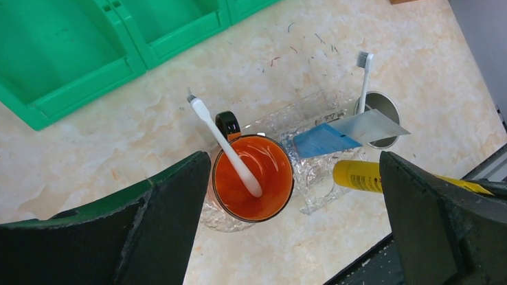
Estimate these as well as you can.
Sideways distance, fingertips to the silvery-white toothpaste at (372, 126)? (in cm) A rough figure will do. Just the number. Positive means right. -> 7
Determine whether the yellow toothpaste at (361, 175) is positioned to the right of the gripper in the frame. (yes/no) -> Yes
